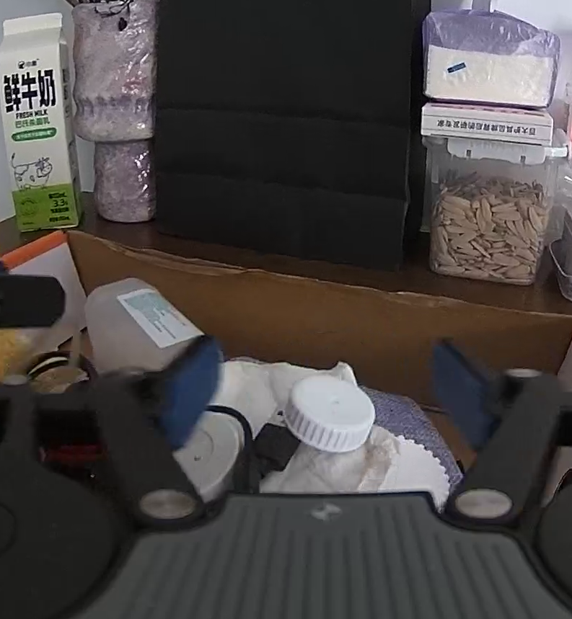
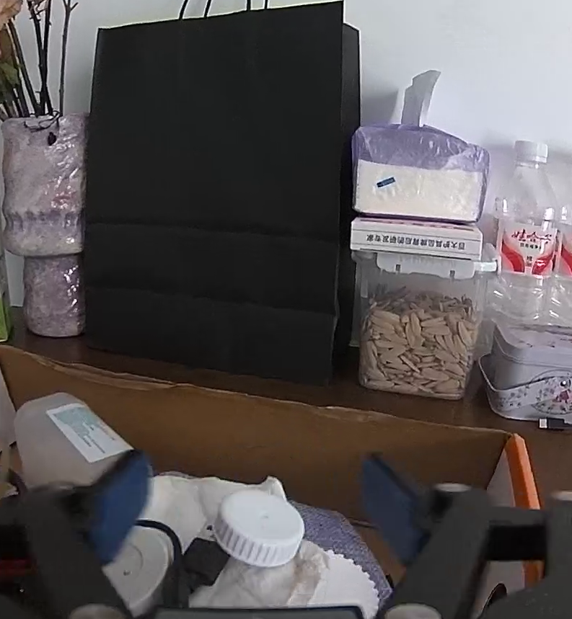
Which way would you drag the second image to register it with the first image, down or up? up
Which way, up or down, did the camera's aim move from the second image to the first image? down
